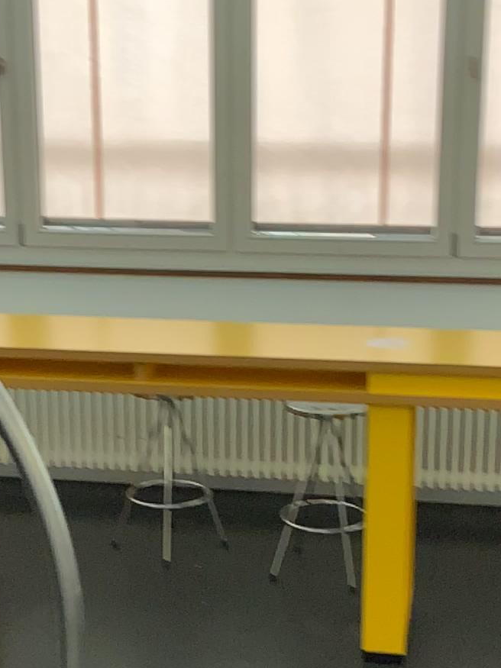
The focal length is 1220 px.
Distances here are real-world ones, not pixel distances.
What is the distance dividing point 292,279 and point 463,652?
182cm

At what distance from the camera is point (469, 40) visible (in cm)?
462

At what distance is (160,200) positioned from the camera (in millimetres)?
5015

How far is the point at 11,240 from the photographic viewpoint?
197 inches

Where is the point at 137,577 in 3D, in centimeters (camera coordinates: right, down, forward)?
(-38, 81, 406)

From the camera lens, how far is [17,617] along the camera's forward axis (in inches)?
148

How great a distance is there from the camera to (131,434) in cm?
486

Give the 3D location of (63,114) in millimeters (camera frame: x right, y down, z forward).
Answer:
(-767, -900, 5028)

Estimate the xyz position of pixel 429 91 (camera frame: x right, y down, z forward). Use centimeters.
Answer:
(69, -94, 474)

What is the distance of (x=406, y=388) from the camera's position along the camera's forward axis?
327 cm

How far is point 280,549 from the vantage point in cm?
431

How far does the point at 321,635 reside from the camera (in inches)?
143

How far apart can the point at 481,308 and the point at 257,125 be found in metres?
1.13

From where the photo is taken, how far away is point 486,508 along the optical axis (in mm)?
4607
